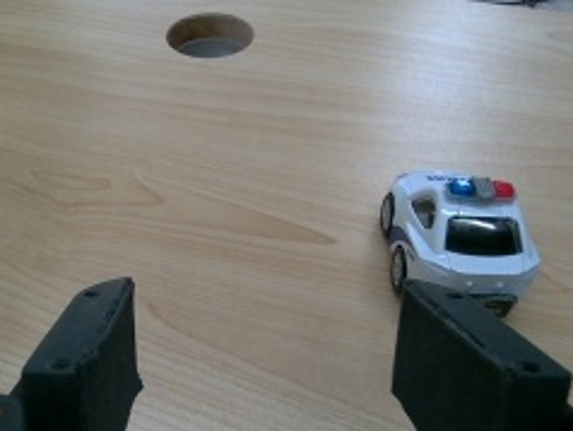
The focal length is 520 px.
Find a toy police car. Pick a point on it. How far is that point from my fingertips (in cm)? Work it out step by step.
Where the fingertips would meet: pixel (261, 328), depth ≈ 11.2 cm
Toy police car: pixel (461, 234), depth ≈ 16.3 cm
Forward = object depth - fingertip depth = 16.3 - 11.2 = 5.1 cm
Right of the fingertips ≈ 6.7 cm
Down from the fingertips ≈ -2.6 cm
Straight-line distance = sqrt(forward^2 + right^2 + down^2) = sqrt(5.1^2 + 6.7^2 + (-2.6)^2) = 8.8 cm
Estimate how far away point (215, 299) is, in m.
0.187
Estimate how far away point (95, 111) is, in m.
0.254
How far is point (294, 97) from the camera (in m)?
0.257
